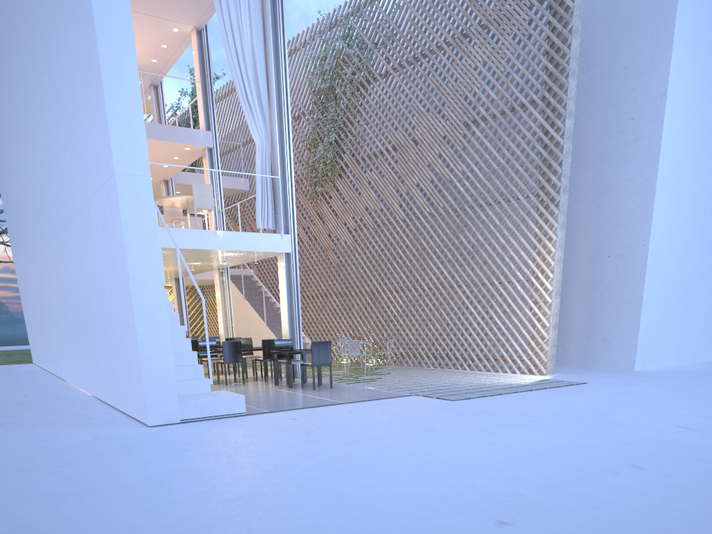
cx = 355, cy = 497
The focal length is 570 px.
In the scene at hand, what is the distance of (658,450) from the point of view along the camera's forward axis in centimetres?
260

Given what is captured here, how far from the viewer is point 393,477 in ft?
7.51

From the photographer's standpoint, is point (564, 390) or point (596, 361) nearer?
point (564, 390)

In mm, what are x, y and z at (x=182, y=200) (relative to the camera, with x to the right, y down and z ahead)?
(-1671, -2855, 5509)

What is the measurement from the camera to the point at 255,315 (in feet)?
28.3

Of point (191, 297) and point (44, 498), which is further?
point (191, 297)

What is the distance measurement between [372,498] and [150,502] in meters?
0.80

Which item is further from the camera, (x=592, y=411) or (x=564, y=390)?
(x=564, y=390)

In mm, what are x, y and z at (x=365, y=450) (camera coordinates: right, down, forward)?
(45, -226, 2763)

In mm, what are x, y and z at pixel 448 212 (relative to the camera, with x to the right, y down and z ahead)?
(1024, -3141, 6313)

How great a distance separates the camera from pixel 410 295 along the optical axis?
6.87m

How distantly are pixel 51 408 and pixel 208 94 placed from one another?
15.1 feet

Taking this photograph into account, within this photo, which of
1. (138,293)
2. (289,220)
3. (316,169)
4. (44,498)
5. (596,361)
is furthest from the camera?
(316,169)

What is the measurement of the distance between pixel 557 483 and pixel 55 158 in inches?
184

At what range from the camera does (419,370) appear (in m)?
6.47

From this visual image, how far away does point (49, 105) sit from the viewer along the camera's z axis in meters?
4.28

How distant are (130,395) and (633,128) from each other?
5369 millimetres

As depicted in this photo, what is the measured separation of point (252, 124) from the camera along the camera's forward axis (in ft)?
17.4

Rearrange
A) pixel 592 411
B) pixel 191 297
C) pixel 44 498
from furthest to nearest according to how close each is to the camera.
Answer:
pixel 191 297 > pixel 592 411 > pixel 44 498

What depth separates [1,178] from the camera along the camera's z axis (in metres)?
8.25

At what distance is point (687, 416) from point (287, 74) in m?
4.66

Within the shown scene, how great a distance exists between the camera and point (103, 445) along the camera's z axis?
3.04 metres

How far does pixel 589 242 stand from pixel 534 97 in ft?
5.14
